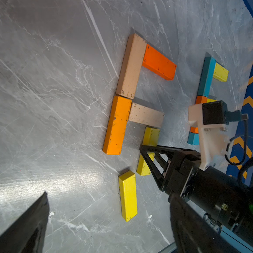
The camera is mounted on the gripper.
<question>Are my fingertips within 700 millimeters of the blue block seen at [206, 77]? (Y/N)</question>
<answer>Y</answer>
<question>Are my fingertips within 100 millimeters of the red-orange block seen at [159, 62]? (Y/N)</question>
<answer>N</answer>
